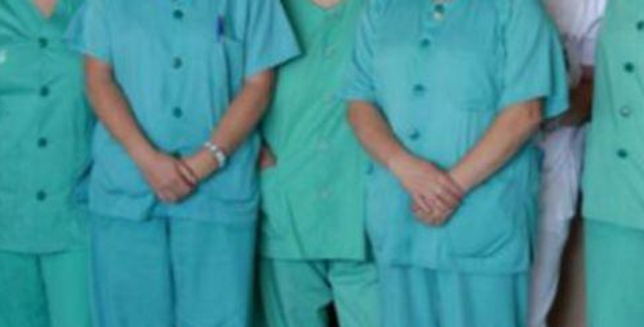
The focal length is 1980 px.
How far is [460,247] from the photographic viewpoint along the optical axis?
3.85 m

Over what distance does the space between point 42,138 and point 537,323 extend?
3.61 ft

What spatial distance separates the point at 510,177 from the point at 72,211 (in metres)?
0.92

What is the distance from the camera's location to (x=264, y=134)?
4.06m

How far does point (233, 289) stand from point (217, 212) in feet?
0.52

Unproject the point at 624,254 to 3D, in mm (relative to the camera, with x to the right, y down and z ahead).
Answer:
(608, 184, 3985)

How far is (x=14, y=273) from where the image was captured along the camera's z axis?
13.6ft

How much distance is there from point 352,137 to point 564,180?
46 cm

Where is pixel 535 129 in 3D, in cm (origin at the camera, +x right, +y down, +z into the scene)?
(42, -7, 387)

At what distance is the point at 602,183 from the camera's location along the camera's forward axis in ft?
13.1

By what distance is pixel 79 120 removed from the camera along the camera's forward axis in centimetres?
410

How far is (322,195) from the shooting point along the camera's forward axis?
4.04 meters

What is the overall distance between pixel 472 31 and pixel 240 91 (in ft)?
1.60

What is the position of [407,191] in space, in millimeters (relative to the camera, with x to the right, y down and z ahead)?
(167, 54, 3850)

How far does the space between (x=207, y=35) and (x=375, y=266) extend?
0.59 metres

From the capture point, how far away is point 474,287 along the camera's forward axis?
3.88 metres

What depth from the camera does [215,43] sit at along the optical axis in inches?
155

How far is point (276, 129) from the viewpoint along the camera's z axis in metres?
4.05
